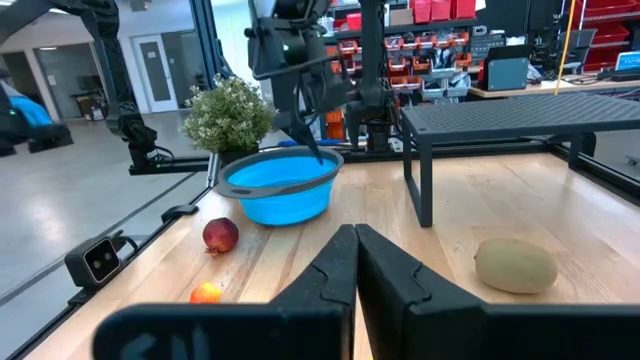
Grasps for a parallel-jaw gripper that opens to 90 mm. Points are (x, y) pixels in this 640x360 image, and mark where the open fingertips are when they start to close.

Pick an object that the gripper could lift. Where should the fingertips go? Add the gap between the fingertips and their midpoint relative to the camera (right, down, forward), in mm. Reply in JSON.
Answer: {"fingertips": [[197, 250], [247, 236]], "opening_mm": 68, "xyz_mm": [-137, 86, 448]}

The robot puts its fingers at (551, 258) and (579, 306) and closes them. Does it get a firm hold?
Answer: No

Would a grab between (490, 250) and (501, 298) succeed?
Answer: Yes

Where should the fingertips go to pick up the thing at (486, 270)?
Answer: [[468, 264], [563, 285]]

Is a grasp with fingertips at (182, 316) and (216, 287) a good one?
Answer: Yes

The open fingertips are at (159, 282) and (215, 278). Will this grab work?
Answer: No

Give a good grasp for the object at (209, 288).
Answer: [[176, 303], [240, 296]]

